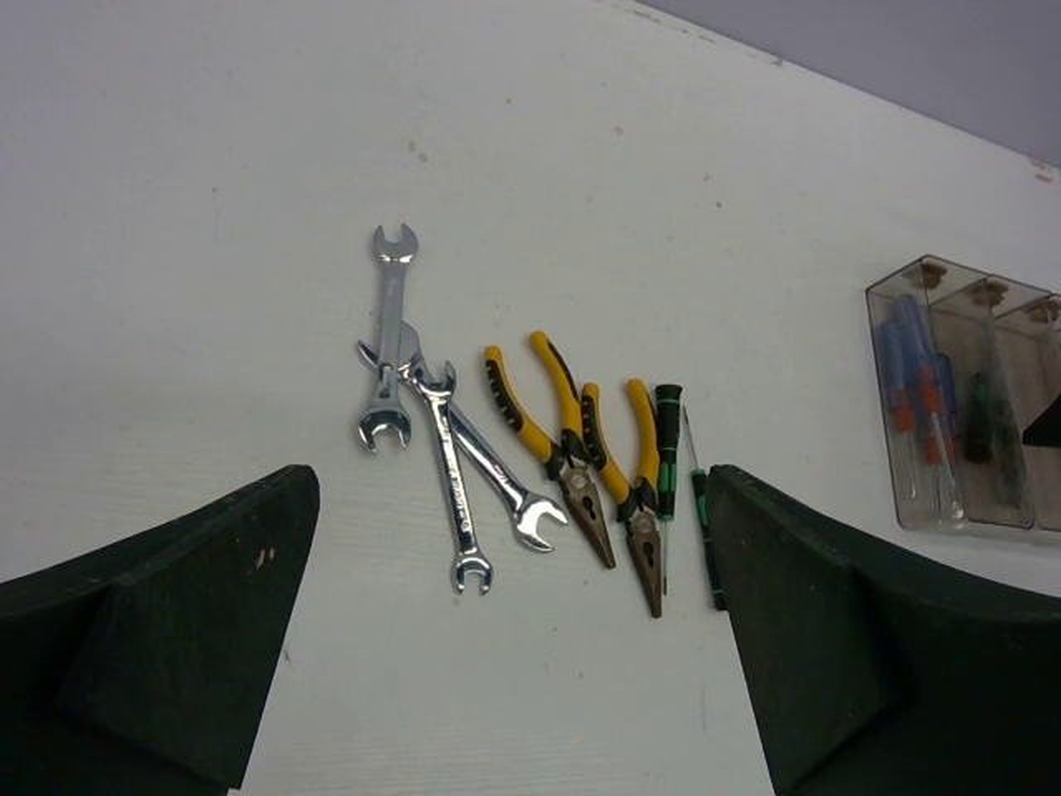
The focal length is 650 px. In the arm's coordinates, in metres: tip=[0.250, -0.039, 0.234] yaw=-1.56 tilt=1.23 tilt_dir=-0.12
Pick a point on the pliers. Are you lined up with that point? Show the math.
Pliers: at (566, 460)
Where the gripper would land if it went straight down: (373, 563)
Offset right in the picture ≈ 0.118 m
Offset up in the picture ≈ 0.069 m
Picture right, in the arm's axes = (cos(yaw), sin(yaw)) = (cos(-1.56), sin(-1.56)) = (0.011, -1.000)
Picture up, in the arm's axes = (-sin(yaw), cos(yaw)) = (1.000, 0.011)
Move = offset right × picture right + offset up × picture up = 0.118 × (0.011, -1.000) + 0.069 × (1.000, 0.011) = (0.070, -0.117) m
Goal = tip + move = (0.250, -0.039) + (0.070, -0.117) = (0.320, -0.156) m
Distance to move = √(0.070² + (-0.117)²) = 0.136 m
Lined up (within 0.02 m)? 0.136 ≥ 0.02, so no
